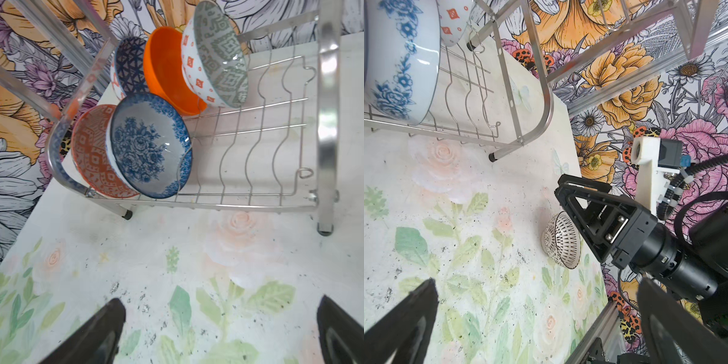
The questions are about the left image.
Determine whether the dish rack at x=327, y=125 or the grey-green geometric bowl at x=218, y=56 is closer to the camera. The dish rack.
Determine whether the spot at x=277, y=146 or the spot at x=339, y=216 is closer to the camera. The spot at x=339, y=216.
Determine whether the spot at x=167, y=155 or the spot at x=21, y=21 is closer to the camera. The spot at x=167, y=155.
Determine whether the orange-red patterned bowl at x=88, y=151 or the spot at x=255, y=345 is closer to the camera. The spot at x=255, y=345.
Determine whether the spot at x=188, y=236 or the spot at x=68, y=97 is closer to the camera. The spot at x=188, y=236.
